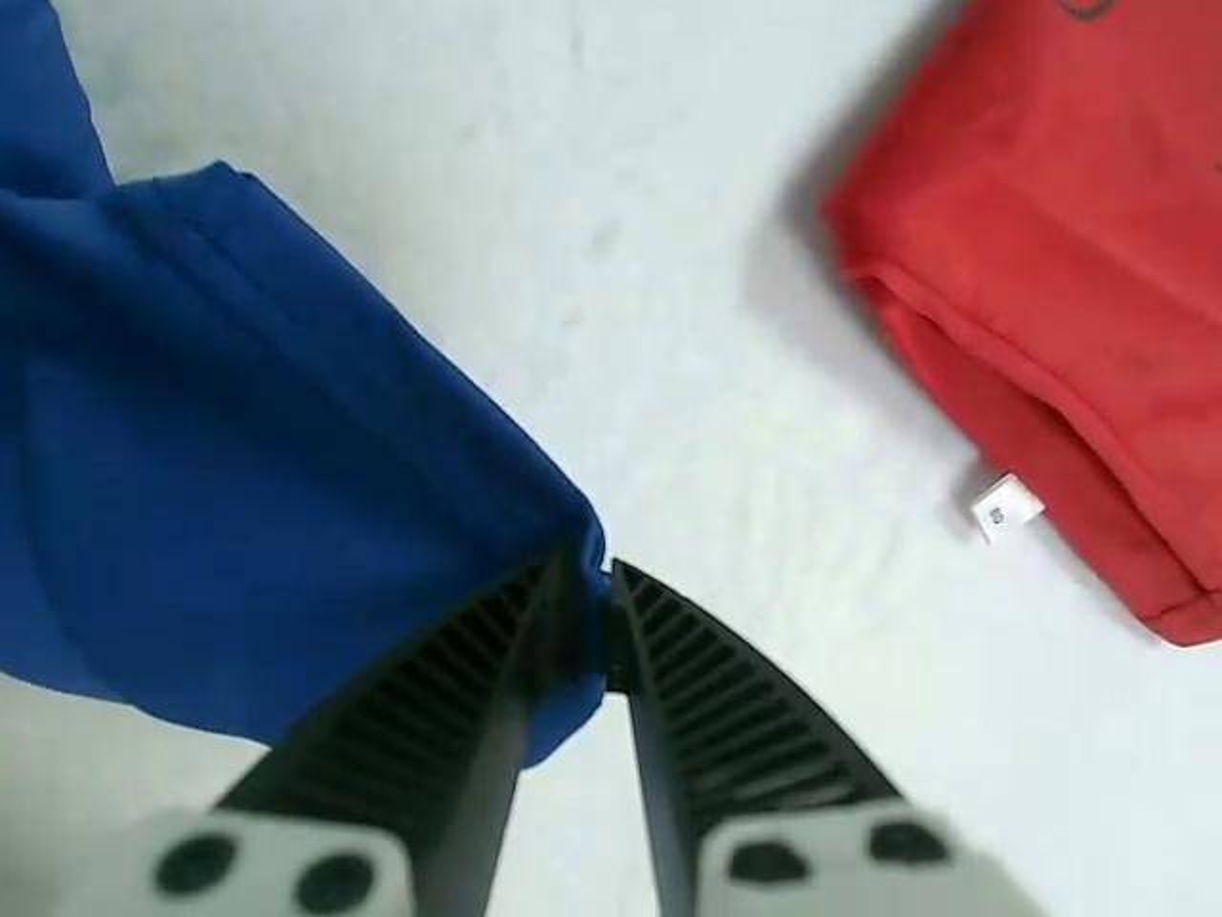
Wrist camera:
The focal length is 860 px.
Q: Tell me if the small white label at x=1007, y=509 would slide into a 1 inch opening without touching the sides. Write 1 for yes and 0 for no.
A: 1
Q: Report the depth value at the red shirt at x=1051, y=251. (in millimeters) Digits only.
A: 199
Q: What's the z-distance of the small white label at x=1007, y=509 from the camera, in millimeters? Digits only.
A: 224
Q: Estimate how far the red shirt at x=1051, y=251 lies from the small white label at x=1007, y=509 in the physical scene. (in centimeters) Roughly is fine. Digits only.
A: 7
